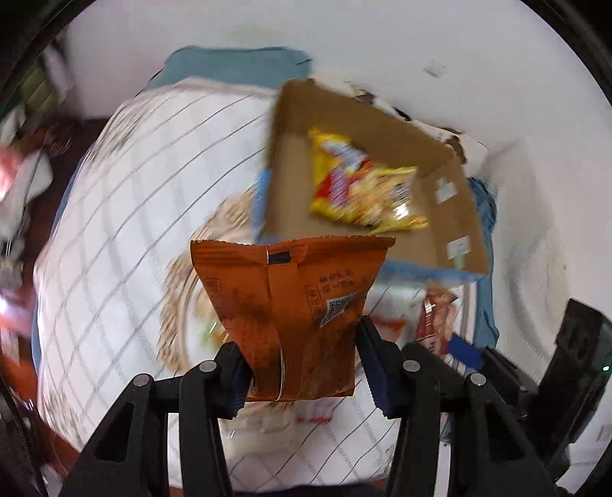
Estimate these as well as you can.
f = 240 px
Prompt: From the camera's viewpoint, is the point at (160, 330) closer in than the point at (198, 255)? Answer yes or no.
Response: no

Prompt: So how far is the point at (160, 330) from the point at (484, 292) (metres)?
Response: roughly 1.221 metres

Prompt: camera distance: the point at (446, 398) less than the point at (301, 279)? Answer yes or no.
Response: yes

Prompt: camera-to-point at (484, 292) minus camera-to-point at (168, 206) (metres)?
Response: roughly 0.615 metres

Prompt: Looking at this photo, what's the depth of the point at (495, 291) (metres)?
Response: roughly 0.920 metres

